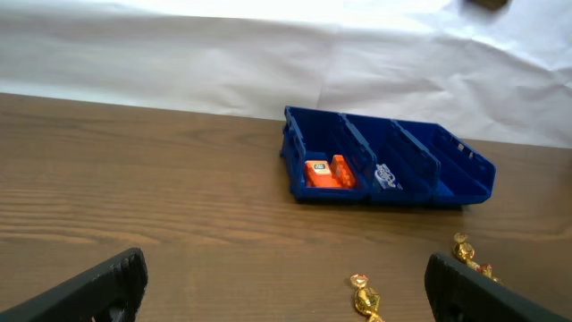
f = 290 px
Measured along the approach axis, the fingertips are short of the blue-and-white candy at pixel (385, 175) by 0.351 m.
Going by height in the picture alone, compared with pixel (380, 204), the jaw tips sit lower.
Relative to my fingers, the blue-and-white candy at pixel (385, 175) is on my right.
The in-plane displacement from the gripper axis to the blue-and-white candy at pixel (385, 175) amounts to 0.149 m to the right and 0.157 m down.
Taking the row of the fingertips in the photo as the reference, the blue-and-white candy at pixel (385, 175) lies above it.
